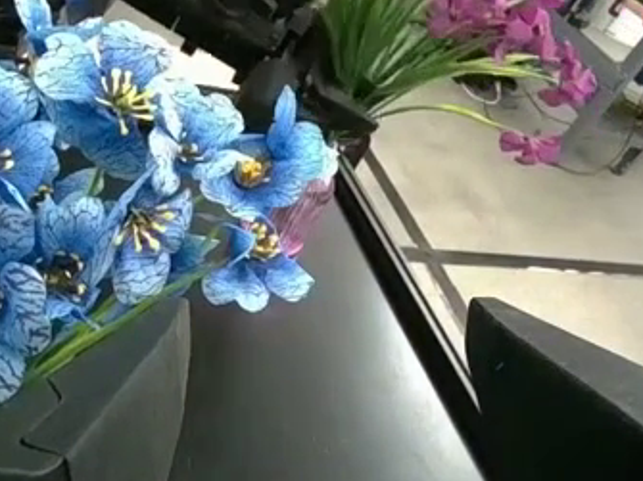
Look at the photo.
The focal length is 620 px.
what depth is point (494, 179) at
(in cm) 286.2 cm
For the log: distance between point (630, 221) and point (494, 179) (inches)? 31.8 in
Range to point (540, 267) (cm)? 246.4 cm
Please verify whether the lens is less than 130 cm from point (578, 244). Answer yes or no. no
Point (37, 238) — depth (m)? 0.109 m
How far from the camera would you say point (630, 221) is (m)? 3.140 m
